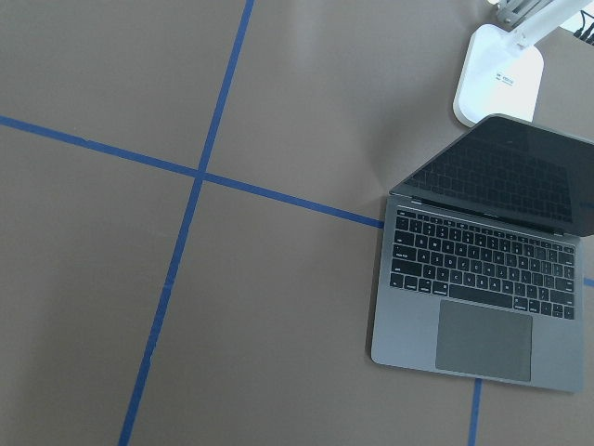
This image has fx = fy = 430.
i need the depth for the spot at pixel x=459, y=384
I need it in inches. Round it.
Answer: 21 in
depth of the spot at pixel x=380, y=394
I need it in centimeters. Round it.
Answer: 52 cm
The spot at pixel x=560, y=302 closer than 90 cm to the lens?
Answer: Yes
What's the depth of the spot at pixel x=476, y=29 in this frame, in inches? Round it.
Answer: 26 in
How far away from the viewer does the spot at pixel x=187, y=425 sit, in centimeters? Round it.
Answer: 47 cm
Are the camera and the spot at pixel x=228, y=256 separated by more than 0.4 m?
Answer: Yes
